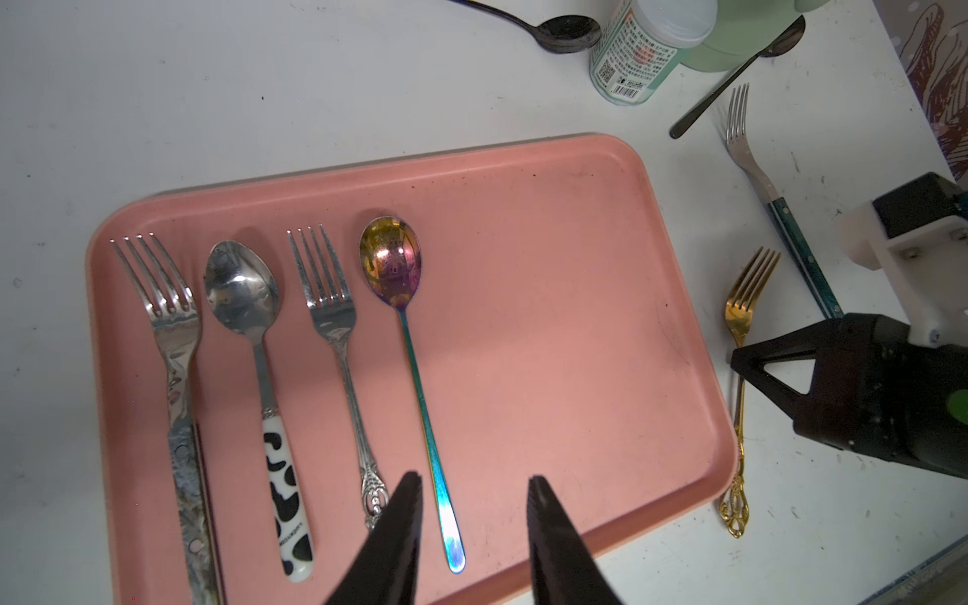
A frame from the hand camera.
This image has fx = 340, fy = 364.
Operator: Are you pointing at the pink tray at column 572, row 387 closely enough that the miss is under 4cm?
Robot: No
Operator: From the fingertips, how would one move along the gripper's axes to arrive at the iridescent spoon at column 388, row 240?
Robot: 5.6cm to the left; 2.0cm up; 14.3cm forward
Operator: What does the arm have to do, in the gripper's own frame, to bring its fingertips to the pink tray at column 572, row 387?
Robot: 6.9cm to the right; 7.8cm down; 12.8cm forward
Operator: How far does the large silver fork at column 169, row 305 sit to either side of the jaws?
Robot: 18.4cm to the left
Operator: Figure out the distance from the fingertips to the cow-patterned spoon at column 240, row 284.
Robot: 18.3cm
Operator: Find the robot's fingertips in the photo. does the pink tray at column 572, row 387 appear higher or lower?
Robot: Higher
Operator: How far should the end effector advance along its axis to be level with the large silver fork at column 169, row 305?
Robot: 11.6cm
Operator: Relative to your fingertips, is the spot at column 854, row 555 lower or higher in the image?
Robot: Lower
